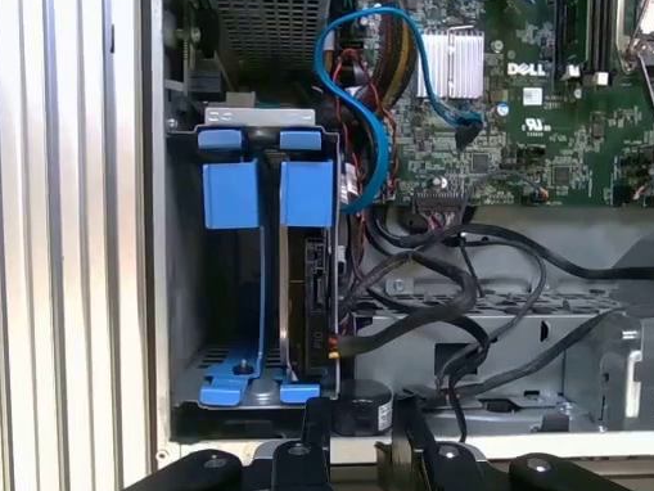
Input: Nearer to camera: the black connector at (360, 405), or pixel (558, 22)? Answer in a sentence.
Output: Measured from the camera, the closer of the black connector at (360, 405) and pixel (558, 22) is the black connector at (360, 405).
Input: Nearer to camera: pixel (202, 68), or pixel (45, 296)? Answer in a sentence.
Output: Measured from the camera, the closer of pixel (202, 68) and pixel (45, 296) is pixel (202, 68).
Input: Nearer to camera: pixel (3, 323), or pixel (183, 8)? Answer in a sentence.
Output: Measured from the camera, the closer of pixel (3, 323) and pixel (183, 8) is pixel (183, 8).
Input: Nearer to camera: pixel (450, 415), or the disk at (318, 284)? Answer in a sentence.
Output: Measured from the camera, the closer of pixel (450, 415) and the disk at (318, 284) is the disk at (318, 284).
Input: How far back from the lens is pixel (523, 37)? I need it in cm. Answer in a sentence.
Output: The image puts pixel (523, 37) at a depth of 35.1 cm.
